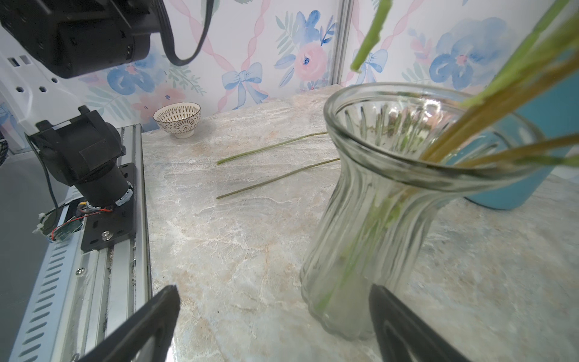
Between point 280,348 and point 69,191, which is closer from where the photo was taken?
point 280,348

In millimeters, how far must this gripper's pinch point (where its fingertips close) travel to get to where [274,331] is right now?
166

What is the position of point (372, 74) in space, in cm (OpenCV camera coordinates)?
(33.6, -34.0, 69.2)

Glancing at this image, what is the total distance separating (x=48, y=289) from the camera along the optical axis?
10.39 inches

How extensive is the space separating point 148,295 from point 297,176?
29.2 cm

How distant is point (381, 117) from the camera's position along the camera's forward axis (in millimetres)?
146

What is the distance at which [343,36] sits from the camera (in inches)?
28.85

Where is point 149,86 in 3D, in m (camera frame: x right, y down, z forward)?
(-0.344, -0.245, 0.564)

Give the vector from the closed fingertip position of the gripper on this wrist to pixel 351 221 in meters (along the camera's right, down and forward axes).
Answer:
(0.055, -0.023, 0.048)

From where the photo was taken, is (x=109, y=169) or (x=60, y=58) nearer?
(x=60, y=58)

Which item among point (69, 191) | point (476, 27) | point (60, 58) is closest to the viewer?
point (60, 58)

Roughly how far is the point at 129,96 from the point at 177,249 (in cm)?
47.7

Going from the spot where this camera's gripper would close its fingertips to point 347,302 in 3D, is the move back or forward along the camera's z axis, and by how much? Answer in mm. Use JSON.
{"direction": "forward", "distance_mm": 88}

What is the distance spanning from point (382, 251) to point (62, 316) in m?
0.36

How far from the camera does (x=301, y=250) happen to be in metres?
0.29

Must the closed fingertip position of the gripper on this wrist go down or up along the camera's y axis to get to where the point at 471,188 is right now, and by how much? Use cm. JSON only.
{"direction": "up", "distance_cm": 4.7}

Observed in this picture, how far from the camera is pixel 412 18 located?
1.784 ft

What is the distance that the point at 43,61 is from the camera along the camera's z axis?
14.4 cm

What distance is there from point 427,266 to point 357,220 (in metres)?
0.21

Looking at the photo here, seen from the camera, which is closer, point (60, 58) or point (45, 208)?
point (60, 58)

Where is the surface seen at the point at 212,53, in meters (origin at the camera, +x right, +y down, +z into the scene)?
(-0.179, -0.346, 0.589)

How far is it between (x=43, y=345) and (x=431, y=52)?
2.870ft

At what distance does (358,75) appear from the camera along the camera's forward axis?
2.428 feet

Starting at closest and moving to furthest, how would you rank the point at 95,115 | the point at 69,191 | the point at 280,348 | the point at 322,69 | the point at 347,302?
the point at 347,302, the point at 280,348, the point at 95,115, the point at 69,191, the point at 322,69

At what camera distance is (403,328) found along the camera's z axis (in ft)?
0.23

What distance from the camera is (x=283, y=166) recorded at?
1.424 feet

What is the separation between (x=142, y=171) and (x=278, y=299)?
0.38 m
